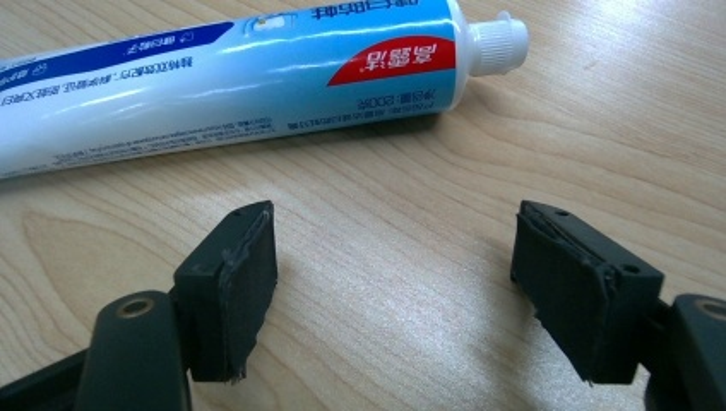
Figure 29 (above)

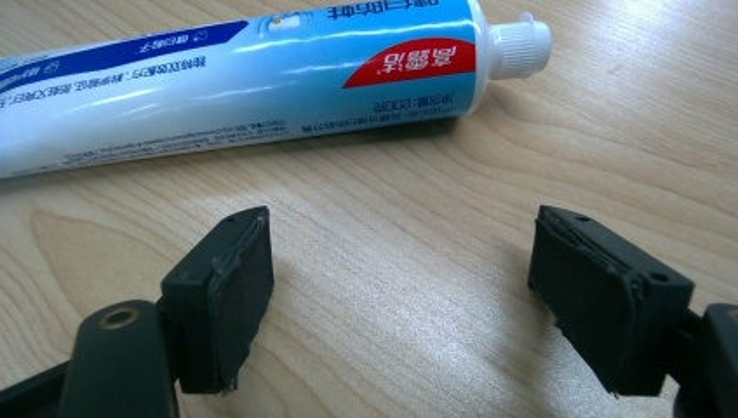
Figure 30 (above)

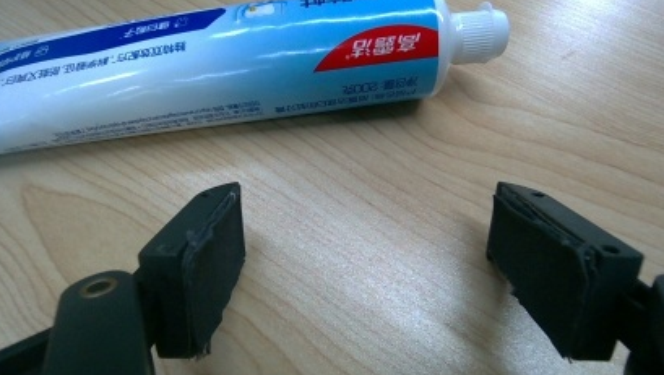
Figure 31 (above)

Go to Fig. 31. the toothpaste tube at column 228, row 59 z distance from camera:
10.4cm
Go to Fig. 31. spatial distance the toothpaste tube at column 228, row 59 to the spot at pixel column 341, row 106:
3.8cm
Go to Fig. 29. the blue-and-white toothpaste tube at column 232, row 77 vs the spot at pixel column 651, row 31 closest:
The blue-and-white toothpaste tube at column 232, row 77
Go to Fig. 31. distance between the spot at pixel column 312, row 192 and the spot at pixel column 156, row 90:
5.7cm
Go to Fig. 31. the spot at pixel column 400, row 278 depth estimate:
10.1cm
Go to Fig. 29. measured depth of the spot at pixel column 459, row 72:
11.0cm
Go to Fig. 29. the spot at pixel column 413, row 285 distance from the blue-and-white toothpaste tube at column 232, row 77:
7.8cm
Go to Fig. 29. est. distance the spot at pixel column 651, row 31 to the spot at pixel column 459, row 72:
11.2cm
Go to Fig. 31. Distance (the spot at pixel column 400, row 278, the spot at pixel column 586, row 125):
9.1cm
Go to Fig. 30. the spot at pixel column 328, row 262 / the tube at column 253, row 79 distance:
5.5cm
